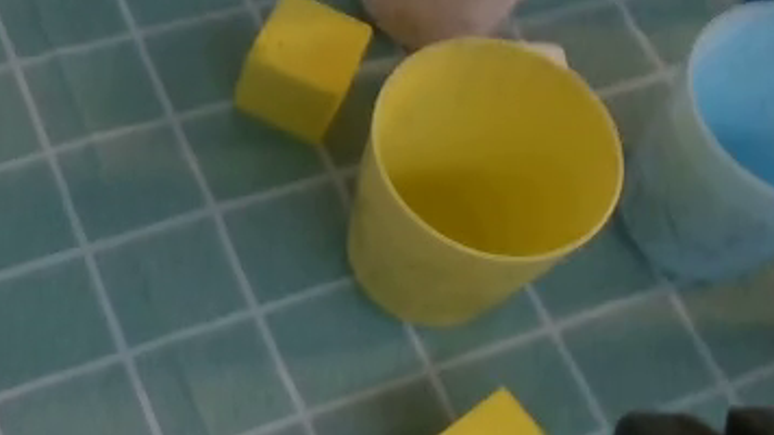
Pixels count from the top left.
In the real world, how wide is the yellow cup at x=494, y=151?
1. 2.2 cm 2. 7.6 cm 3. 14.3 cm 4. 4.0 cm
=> 2
